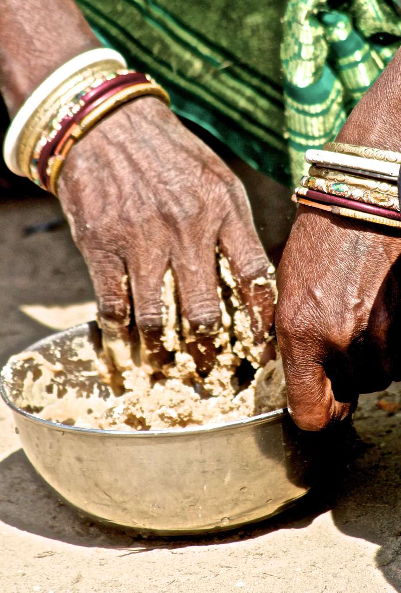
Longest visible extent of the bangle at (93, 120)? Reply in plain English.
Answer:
From one end to the other, the bangle at (93, 120) is roughly 6.5cm.
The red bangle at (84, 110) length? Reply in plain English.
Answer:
Tip to tip, the red bangle at (84, 110) measures about 6.2cm.
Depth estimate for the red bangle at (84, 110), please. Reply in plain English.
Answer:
The scene depth at the red bangle at (84, 110) is 48.4cm.
